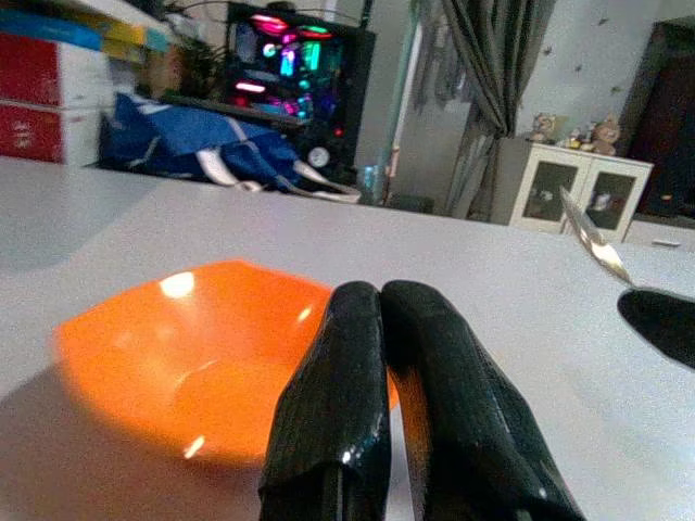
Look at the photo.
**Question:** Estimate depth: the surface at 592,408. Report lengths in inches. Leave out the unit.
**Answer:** 12.7

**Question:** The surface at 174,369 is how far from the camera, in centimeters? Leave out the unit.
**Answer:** 26.4

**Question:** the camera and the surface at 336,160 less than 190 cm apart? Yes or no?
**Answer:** Yes.

